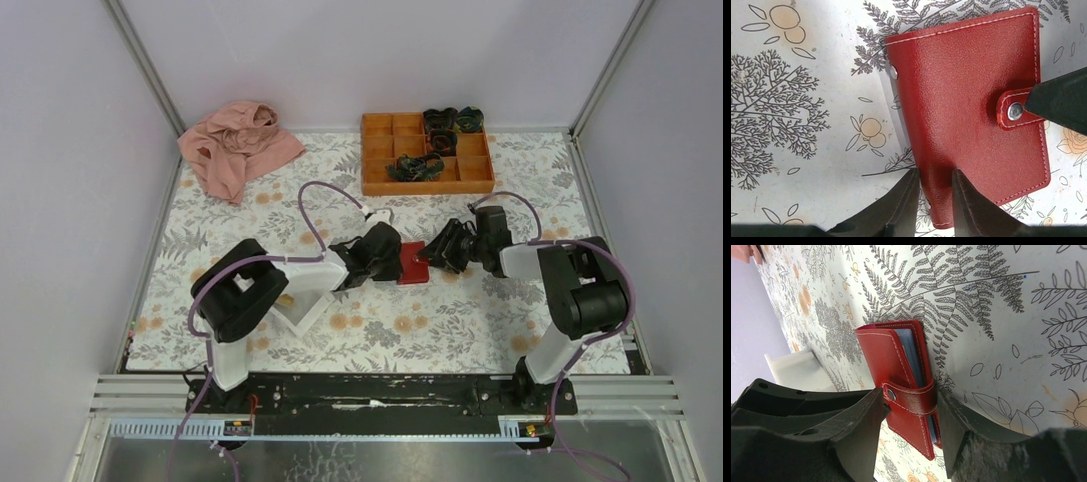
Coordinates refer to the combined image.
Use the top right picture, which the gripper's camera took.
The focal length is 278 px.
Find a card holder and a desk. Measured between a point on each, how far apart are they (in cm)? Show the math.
Card holder: at (955, 91), depth ≈ 13.7 cm
Desk: at (762, 77), depth ≈ 11.6 cm
Offset across the image ≈ 8.3 cm
Depth offset = 13.7 − 11.6 = 2.1 cm
Straight-line distance = √(offset across the image² + depth offset²) = √(8.3² + 2.1²) = 8.6 cm
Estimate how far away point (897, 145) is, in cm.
14.7
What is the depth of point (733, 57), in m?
0.111
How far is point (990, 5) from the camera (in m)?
0.153
